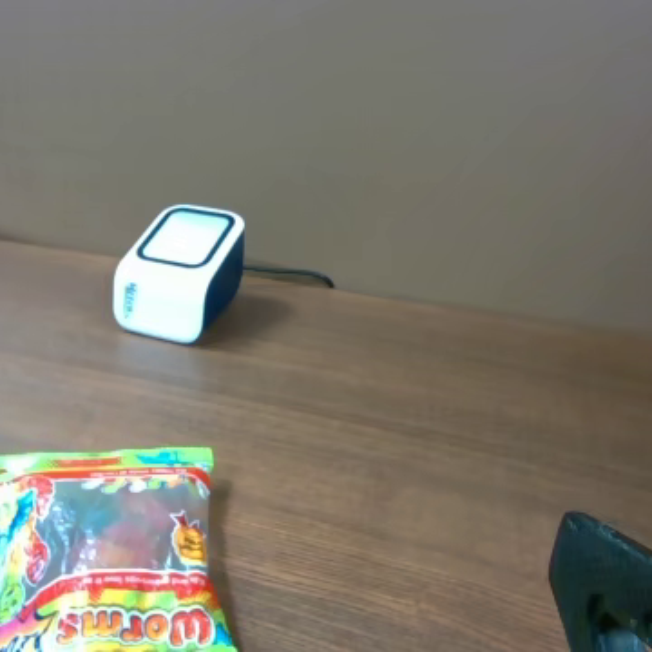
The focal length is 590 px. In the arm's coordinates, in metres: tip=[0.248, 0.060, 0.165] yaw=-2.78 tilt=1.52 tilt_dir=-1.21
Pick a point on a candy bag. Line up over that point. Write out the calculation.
Candy bag: pixel (96, 515)
Spot straight below the gripper: below the picture
Gap right in the picture ≈ -0.079 m
Gap up in the picture ≈ 0.143 m
Picture right, in the arm's axes = (cos(yaw), sin(yaw)) = (cos(-2.78), sin(-2.78)) = (-0.935, -0.354)
Picture up, in the arm's axes = (-sin(yaw), cos(yaw)) = (0.354, -0.935)
Move = gap right × picture right + gap up × picture up = -0.079 × (-0.935, -0.354) + 0.143 × (0.354, -0.935) = (0.124, -0.106) m
New position = tip + move = (0.248, 0.060) + (0.124, -0.106) = (0.372, -0.046) m
Distance to move = √(0.124² + (-0.106)²) = 0.163 m
Lined up before moving (within 0.02 m)? 0.163 ≥ 0.02, so no
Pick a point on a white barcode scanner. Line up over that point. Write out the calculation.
White barcode scanner: pixel (180, 268)
Spot straight below the gripper: below the picture
Gap right in the picture ≈ -0.075 m
Gap up in the picture ≈ 0.399 m
Picture right, in the arm's axes = (cos(yaw), sin(yaw)) = (cos(-2.78), sin(-2.78)) = (-0.935, -0.354)
Picture up, in the arm's axes = (-sin(yaw), cos(yaw)) = (0.354, -0.935)
Move = gap right × picture right + gap up × picture up = -0.075 × (-0.935, -0.354) + 0.399 × (0.354, -0.935) = (0.211, -0.347) m
New position = tip + move = (0.248, 0.060) + (0.211, -0.347) = (0.459, -0.287) m
Distance to move = √(0.211² + (-0.347)²) = 0.406 m
Lined up before moving (within 0.02 m)? 0.406 ≥ 0.02, so no
